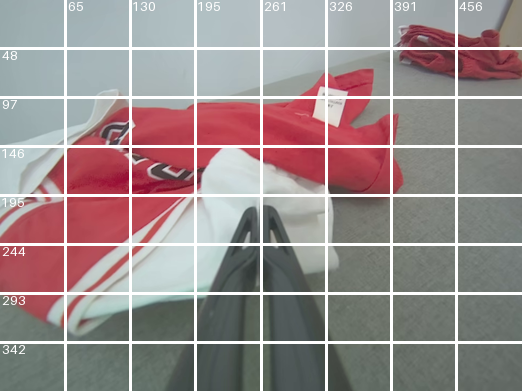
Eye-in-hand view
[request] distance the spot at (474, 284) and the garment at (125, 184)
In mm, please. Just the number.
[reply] 242
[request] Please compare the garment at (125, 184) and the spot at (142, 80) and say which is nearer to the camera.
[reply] garment at (125, 184)
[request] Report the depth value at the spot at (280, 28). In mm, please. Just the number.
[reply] 546
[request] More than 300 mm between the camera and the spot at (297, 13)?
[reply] Yes
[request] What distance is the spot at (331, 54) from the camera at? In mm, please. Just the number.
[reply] 653
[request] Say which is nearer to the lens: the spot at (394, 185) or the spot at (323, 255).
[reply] spot at (323, 255)
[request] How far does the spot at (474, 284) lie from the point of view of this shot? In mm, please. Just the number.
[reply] 155
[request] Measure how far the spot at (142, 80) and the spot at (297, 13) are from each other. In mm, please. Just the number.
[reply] 344
